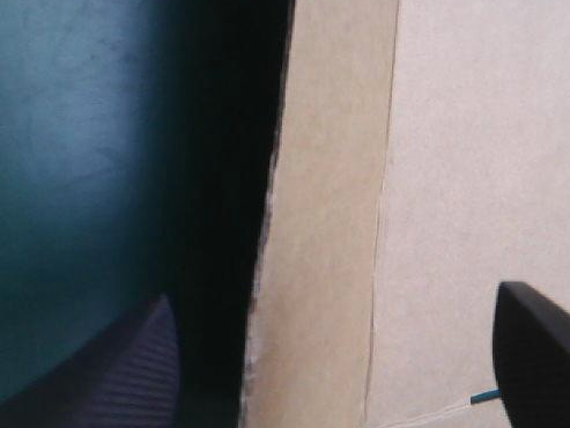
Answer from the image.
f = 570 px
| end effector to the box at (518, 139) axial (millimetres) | 161 |
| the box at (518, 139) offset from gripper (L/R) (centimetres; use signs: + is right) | +9.1 |
